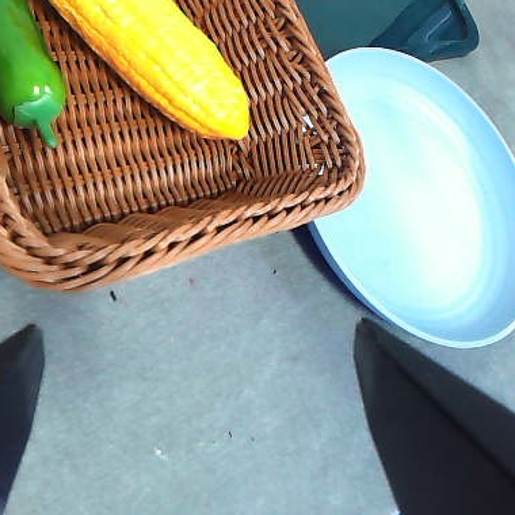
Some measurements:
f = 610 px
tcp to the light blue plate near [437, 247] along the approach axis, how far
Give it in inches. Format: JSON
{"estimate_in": 11}
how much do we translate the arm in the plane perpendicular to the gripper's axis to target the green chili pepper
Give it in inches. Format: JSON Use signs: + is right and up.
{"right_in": -3, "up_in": 1}
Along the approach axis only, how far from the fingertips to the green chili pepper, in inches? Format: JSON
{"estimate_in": 6}
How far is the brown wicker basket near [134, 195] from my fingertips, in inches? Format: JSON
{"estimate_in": 8}
